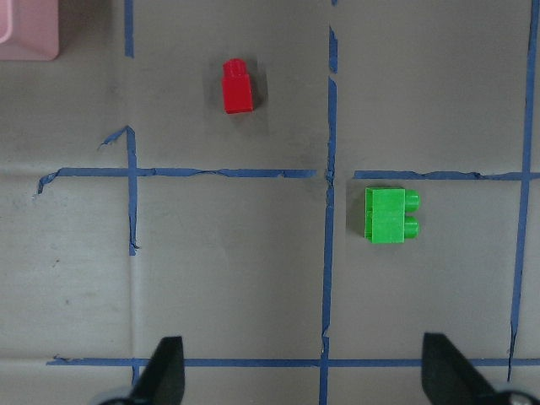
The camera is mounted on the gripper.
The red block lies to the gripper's left.
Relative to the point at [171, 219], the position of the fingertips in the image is lower.
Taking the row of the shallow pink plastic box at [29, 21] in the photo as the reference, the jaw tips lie below it.
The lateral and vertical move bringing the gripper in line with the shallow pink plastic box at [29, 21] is 9.9 inches left and 8.2 inches up.
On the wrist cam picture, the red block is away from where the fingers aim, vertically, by 6.3 inches up.
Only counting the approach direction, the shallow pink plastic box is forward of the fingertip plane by 9.6 inches.
